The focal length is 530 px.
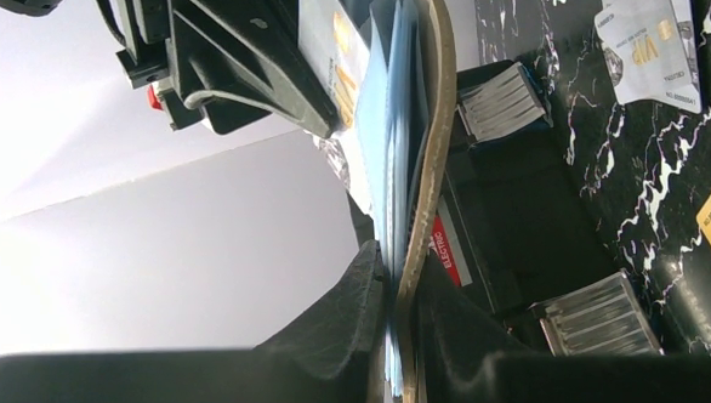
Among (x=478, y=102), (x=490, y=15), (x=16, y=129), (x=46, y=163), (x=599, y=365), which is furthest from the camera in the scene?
(x=46, y=163)

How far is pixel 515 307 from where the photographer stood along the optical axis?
0.39 meters

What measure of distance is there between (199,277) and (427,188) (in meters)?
0.77

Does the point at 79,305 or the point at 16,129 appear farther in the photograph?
the point at 79,305

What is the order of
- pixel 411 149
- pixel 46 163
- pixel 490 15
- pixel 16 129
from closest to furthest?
1. pixel 411 149
2. pixel 490 15
3. pixel 16 129
4. pixel 46 163

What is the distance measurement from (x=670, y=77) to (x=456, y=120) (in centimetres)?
26.7

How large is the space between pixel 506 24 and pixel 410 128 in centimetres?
46.8

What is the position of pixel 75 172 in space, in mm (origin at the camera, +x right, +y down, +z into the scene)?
(-436, -45, 867)

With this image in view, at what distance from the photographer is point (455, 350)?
0.07 meters

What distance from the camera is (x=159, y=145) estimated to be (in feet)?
2.81

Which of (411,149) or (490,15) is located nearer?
(411,149)

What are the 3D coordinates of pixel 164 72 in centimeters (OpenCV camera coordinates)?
(-9.2, -6.3, 26.4)

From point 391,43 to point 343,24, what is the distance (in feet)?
0.09

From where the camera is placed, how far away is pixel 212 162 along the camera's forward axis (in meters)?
0.90

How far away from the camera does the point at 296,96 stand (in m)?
0.19

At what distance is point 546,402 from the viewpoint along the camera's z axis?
31mm

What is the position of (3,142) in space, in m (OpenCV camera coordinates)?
(-0.495, -0.084, 0.787)

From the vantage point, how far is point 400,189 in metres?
0.12

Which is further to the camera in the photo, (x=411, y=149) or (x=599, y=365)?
(x=411, y=149)

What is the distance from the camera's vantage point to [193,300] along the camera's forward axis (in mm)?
814

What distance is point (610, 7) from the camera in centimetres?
27.4

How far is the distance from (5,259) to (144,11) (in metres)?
0.85

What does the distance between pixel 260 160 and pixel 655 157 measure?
686 millimetres
